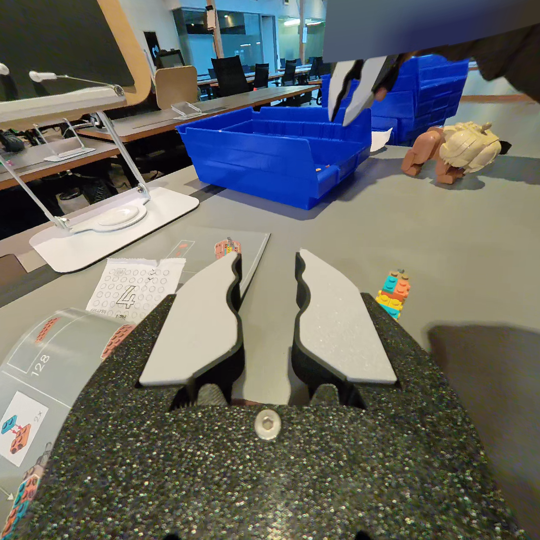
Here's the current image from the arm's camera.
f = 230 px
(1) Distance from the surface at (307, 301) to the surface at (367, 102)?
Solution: 15.3 inches
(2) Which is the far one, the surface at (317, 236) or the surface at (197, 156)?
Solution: the surface at (197, 156)
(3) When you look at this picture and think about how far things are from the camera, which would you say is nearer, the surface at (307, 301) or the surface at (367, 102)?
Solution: the surface at (307, 301)
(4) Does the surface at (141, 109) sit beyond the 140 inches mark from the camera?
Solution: nope
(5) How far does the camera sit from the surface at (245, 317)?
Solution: 8.5 inches
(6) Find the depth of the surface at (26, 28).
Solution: 10.7 inches
